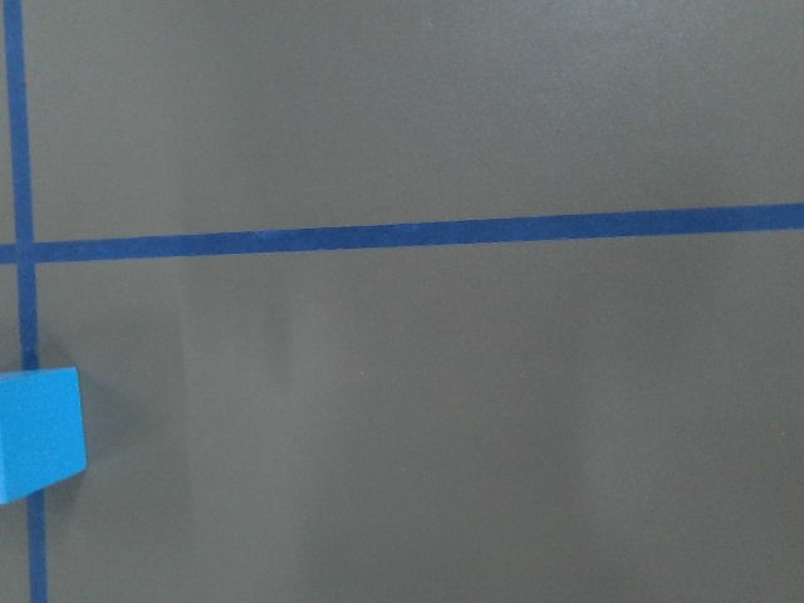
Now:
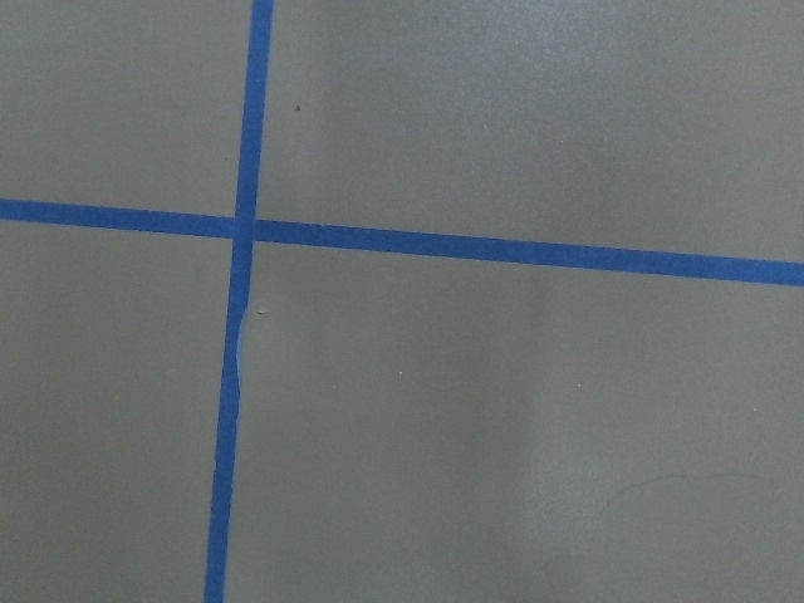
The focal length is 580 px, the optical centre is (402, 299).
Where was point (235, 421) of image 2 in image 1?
out of view
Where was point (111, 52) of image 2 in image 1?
[717, 25]
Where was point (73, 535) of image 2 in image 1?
out of view
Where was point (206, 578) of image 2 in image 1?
out of view
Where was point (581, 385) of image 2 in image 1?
out of view
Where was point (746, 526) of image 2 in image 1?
out of view
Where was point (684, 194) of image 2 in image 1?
out of view
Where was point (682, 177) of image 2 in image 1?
out of view
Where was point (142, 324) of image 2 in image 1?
[790, 342]
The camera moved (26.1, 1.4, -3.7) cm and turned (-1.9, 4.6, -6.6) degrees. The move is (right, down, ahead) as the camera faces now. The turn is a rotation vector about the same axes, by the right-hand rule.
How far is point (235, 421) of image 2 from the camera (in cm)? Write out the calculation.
Match in image 1: out of view, so can't triangulate
Estimated depth ≈ 28.0 cm
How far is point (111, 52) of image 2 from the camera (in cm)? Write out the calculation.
Match in image 1: (717, 25)
Lens distortion: small
Without the rotation = (717, 25) rotated by (1.9, -4.6, 6.6) degrees = (692, 48)
Shift in x = 692 − 111 = 581 px
Pixels from centre = 692 − 402 = 290 px
Depth = (focal length × move right − pixels from centre × move ahead) ÷ shift = (580 × 26.1 − 290 × (-3.7)) ÷ 581 = (15138 − (-1073)) ÷ 581 = 16211 ÷ 581 = 27.9 cm
